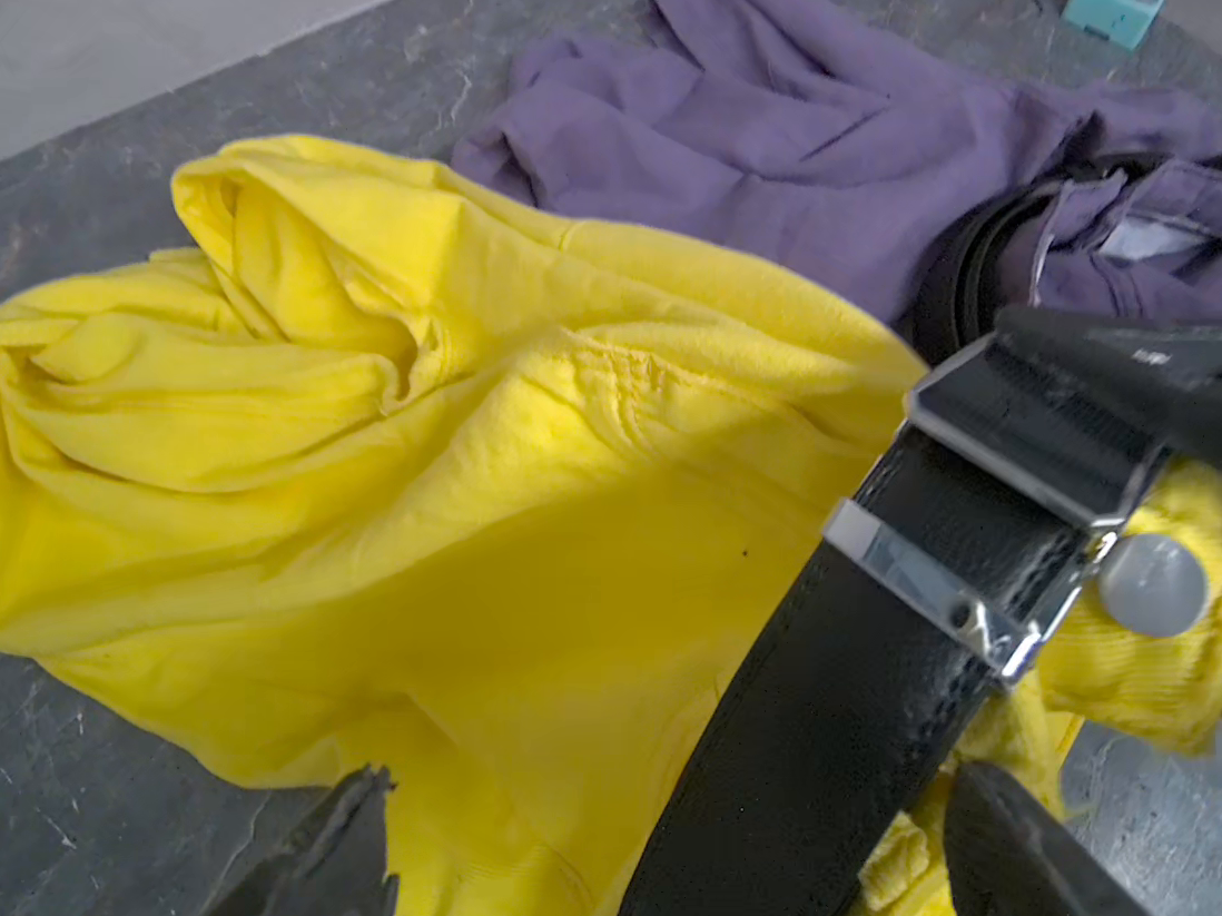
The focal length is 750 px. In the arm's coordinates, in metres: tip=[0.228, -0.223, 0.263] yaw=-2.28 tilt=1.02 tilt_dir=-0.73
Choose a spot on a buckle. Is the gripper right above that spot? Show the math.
Buckle: pixel (1026, 451)
Spot straight below the gripper: (662, 839)
Gap right in the image ≈ 0.062 m
Gap up in the image ≈ 0.052 m
Image right, in the arm's axes = (cos(yaw), sin(yaw)) = (cos(-2.28), sin(-2.28)) = (-0.651, -0.759)
Image up, in the arm's axes = (-sin(yaw), cos(yaw)) = (0.759, -0.651)
Move = gap right × image right + gap up × image up = 0.062 × (-0.651, -0.759) + 0.052 × (0.759, -0.651) = (-0.001, -0.081) m
Target = tip + move = (0.228, -0.223) + (-0.001, -0.081) = (0.227, -0.304) m
Length of the move = √((-0.001)² + (-0.081)²) = 0.081 m
Lined up (within 0.02 m)? 0.081 ≥ 0.02, so no
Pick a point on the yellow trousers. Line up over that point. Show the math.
Yellow trousers: pixel (356, 473)
Spot straight below the gripper: (662, 839)
Gap right in the image ≈ -0.131 m
Gap up in the image ≈ 0.137 m
Image right, in the arm's axes = (cos(yaw), sin(yaw)) = (cos(-2.28), sin(-2.28)) = (-0.651, -0.759)
Image up, in the arm's axes = (-sin(yaw), cos(yaw)) = (0.759, -0.651)
Move = gap right × image right + gap up × image up = -0.131 × (-0.651, -0.759) + 0.137 × (0.759, -0.651) = (0.189, 0.010) m
Target = tip + move = (0.228, -0.223) + (0.189, 0.010) = (0.417, -0.213) m
Length of the move = √(0.189² + 0.010²) = 0.189 m
Lined up to begin with (within 0.02 m)? 0.189 ≥ 0.02, so no
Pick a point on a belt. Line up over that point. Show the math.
Belt: pixel (807, 762)
Spot straight below the gripper: (662, 839)
Gap right in the image ≈ 0.025 m
Gap up in the image ≈ 0.009 m
Image right, in the arm's axes = (cos(yaw), sin(yaw)) = (cos(-2.28), sin(-2.28)) = (-0.651, -0.759)
Image up, in the arm's axes = (-sin(yaw), cos(yaw)) = (0.759, -0.651)
Move = gap right × image right + gap up × image up = 0.025 × (-0.651, -0.759) + 0.009 × (0.759, -0.651) = (-0.009, -0.025) m
Target = tip + move = (0.228, -0.223) + (-0.009, -0.025) = (0.219, -0.248) m
Length of the move = √((-0.009)² + (-0.025)²) = 0.027 m
Lined up to begin with (within 0.02 m)? 0.027 ≥ 0.02, so no
